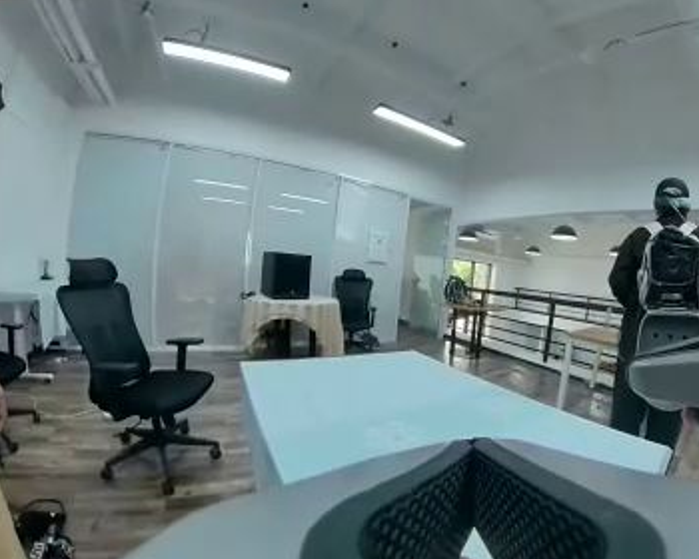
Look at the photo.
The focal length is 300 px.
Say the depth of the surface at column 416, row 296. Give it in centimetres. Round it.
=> 540 cm from the camera.
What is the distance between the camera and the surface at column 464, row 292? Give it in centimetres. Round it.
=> 392 cm from the camera.
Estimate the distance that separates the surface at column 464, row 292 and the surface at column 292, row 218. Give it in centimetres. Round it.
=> My estimate is 249 cm.
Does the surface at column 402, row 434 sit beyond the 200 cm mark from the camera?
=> no
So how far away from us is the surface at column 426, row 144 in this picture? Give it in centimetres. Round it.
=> It's roughly 467 cm from the lens.
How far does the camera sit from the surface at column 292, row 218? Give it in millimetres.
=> That's 4065 mm.
